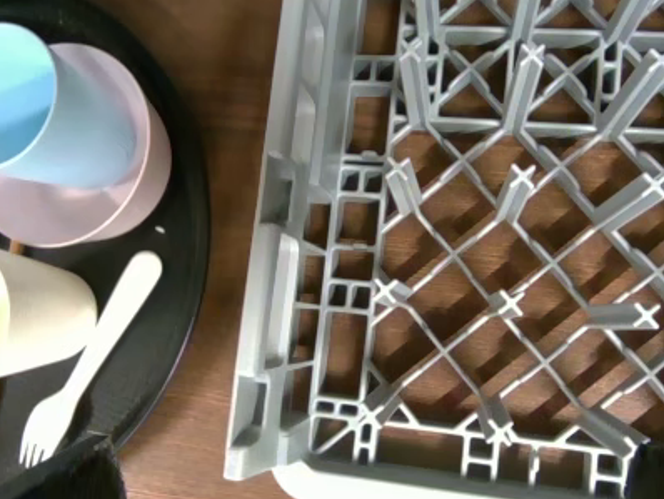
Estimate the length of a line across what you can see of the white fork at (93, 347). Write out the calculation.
Actual size ≈ 15.9 cm
Edges: (23, 464), (151, 252)
Size in pixels = √((151 − 23)² + (464 − 252)²) = 248 px
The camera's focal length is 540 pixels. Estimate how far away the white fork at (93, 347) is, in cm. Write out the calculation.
Depth = focal length × actual size ÷ size in pixels = 540 × 15.9 ÷ 248 = 34.6 cm
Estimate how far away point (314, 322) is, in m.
0.322
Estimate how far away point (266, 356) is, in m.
0.250
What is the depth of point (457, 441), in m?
0.308
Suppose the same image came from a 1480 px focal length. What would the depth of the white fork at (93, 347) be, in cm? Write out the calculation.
Depth = focal length × actual size ÷ size in pixels = 1480 × 15.9 ÷ 248 = 94.9 cm
